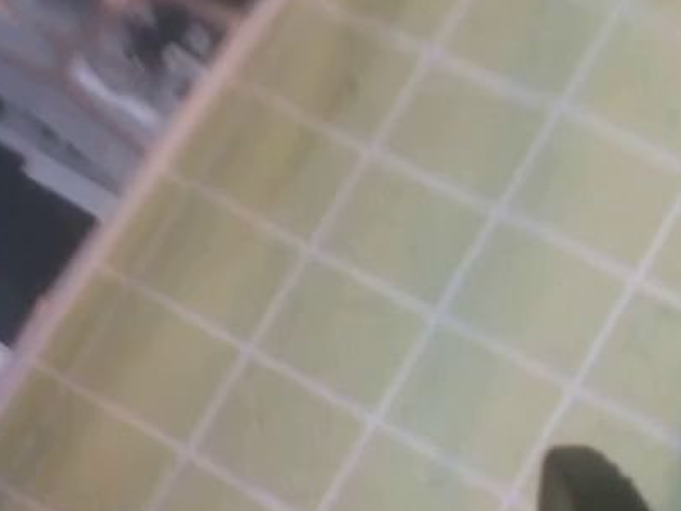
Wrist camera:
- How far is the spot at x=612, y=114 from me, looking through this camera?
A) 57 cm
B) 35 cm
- B)
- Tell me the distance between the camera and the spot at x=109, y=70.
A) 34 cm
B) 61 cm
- A)
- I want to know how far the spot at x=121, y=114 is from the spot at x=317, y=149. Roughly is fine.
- 7 cm
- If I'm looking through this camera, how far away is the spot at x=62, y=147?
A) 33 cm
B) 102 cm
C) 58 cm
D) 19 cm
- A)
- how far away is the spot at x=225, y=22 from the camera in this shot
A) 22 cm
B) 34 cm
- B)
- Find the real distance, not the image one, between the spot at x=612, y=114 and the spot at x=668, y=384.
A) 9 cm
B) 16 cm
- A)
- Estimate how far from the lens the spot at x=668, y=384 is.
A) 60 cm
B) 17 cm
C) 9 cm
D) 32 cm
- D)
